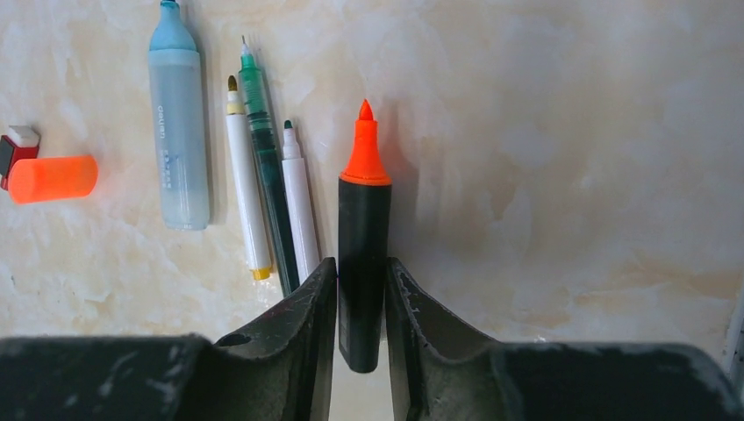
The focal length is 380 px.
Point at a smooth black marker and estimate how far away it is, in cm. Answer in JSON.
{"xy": [361, 219], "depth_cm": 13.1}
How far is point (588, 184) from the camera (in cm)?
12.5
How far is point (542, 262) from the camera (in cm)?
13.4
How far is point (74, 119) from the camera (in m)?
0.204
